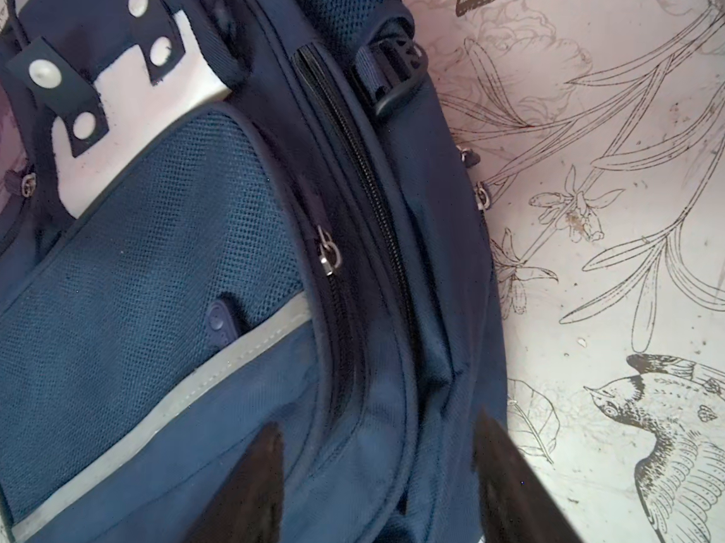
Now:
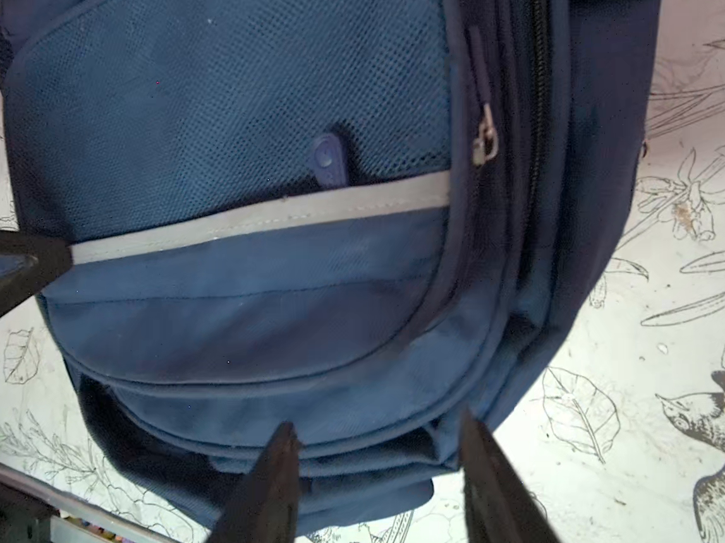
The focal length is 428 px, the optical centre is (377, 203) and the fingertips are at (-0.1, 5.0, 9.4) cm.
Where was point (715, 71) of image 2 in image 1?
[576, 102]
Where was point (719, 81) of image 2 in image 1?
[581, 109]
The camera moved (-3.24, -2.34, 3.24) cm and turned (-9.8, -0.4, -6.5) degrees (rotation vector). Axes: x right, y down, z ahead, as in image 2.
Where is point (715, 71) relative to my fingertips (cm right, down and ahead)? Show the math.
Same point in image 1: (576, 102)
Lens distortion: small
With the camera's turn undone = (576, 102) rotated by (9.8, 0.4, 6.5) degrees = (605, 46)
Parallax in x = 605 - 715 = -110 px
Pixels from centre = 605 - 377 = 228 px
Depth = (focal length × move right - pixels from centre × move ahead) / parallax = (428 × (-3.24) - 228 × 3.24) / (-110) = (-1386.72 - 738.72) / (-110) = -2125.44 / (-110) = 19.3 cm
Right of the camera ≈ 15.3 cm
Down from the camera ≈ -5.6 cm
Offset = (right, down, depth) - fingertips = (15.3, -5.6, 19.3) - (-0.1, 5.0, 9.4) = (15.4, -10.6, 9.9) cm
Would closing now pinch that exact spot? no
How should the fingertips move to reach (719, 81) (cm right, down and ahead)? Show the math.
Same point in image 1: (581, 109)
Lens distortion: small
With the camera's turn undone = (581, 109) rotated by (9.8, 0.4, 6.5) degrees = (609, 54)
Parallax in x = 609 - 719 = -110 px
Pixels from centre = 609 - 377 = 232 px
Depth = (focal length × move right - pixels from centre × move ahead) / parallax = (428 × (-3.24) - 232 × 3.24) / (-110) = (-1386.72 - 751.68) / (-110) = -2138.4 / (-110) = 19.4 cm
Right of the camera ≈ 15.5 cm
Down from the camera ≈ -5.2 cm
Offset = (right, down, depth) - fingertips = (15.5, -5.2, 19.4) - (-0.1, 5.0, 9.4) = (15.6, -10.2, 10.0) cm
Would closing now pinch that exact spot? no
